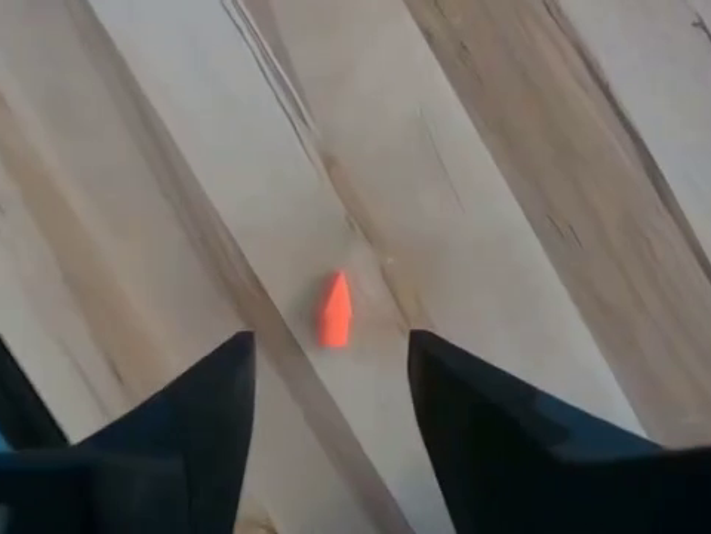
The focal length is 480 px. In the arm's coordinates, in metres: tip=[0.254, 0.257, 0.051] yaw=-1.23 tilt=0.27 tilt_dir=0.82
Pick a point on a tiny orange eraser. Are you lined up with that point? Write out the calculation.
Tiny orange eraser: at (335, 309)
Spot straight below the gripper: (344, 301)
Offset right in the image ≈ -0.003 m
Offset up in the image ≈ -0.002 m
Image right, in the arm's axes = (cos(yaw), sin(yaw)) = (cos(-1.23), sin(-1.23)) = (0.334, -0.942)
Image up, in the arm's axes = (-sin(yaw), cos(yaw)) = (0.942, 0.334)
Move = offset right × image right + offset up × image up = -0.003 × (0.334, -0.942) + (-0.002) × (0.942, 0.334) = (-0.003, 0.002) m
Goal = tip + move = (0.254, 0.257) + (-0.003, 0.002) = (0.251, 0.259) m
Distance to move = √((-0.003)² + 0.002²) = 0.004 m
Lined up (within 0.02 m)? 0.004 < 0.02, so yes
